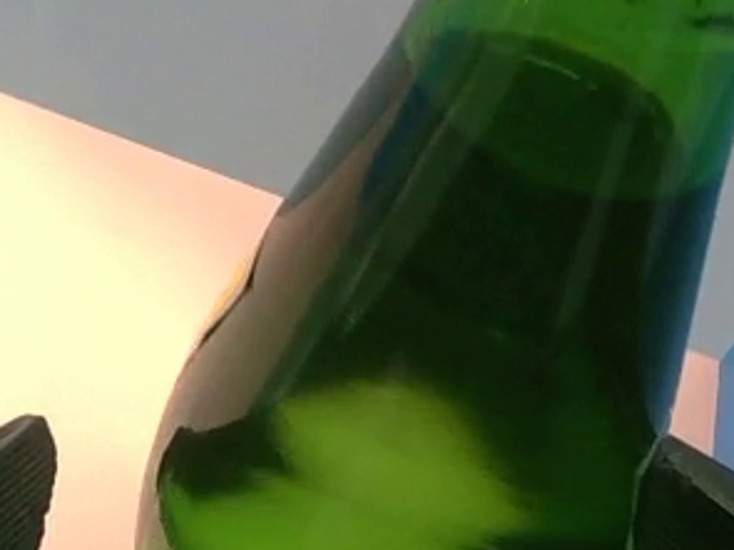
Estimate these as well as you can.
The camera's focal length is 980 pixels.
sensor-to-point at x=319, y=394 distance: 109 millimetres
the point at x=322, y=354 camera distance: 108 millimetres
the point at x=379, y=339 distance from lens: 104 millimetres
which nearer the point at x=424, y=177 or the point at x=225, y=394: The point at x=424, y=177
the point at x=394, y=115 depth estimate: 99 millimetres
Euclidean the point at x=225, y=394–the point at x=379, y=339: 27 millimetres
